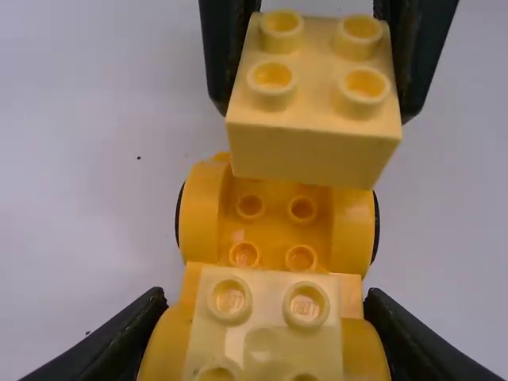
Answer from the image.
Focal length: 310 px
### Measure how far the orange-yellow block at pixel (239,222) is from the gripper's fingertips. (in inches) A rough figure will do. Leave out the unit.
1

### Is the fitted block at pixel (313,118) less than 4 inches from where the fingers end?
yes

